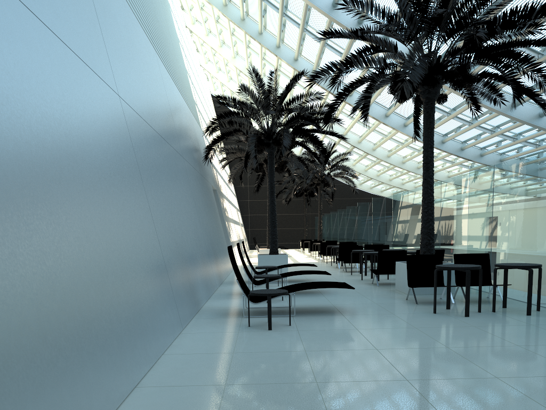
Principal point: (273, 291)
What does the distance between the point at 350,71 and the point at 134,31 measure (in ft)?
14.6

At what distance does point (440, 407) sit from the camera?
11.6 ft

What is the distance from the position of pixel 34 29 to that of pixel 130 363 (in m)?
2.92

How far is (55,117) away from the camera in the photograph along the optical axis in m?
3.82

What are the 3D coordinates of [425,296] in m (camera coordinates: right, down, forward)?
(3.16, 0.09, 9.62)

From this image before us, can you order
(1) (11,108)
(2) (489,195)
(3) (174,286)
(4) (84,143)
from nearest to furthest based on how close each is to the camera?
(1) (11,108) → (4) (84,143) → (3) (174,286) → (2) (489,195)

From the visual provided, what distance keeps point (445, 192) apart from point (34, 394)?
38.0ft

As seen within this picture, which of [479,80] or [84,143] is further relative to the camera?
[479,80]

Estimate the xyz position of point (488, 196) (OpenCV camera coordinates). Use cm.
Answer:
(444, -196, 958)

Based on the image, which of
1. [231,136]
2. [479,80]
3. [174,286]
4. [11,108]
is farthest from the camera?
[231,136]

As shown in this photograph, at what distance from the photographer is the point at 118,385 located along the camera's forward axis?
3764 mm

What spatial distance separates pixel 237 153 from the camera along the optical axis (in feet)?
65.8

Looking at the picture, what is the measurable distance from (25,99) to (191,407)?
258 cm

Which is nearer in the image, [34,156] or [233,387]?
[34,156]

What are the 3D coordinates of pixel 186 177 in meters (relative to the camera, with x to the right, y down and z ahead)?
(-2.04, -2.68, 10.92)

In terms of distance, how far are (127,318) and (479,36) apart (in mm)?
7314

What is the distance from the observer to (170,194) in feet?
27.1

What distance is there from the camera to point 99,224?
14.0ft

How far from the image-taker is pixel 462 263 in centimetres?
906

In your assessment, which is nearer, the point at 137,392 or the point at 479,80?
the point at 137,392

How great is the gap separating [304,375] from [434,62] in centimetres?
830

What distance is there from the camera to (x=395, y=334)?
6052 mm

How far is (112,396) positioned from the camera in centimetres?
360
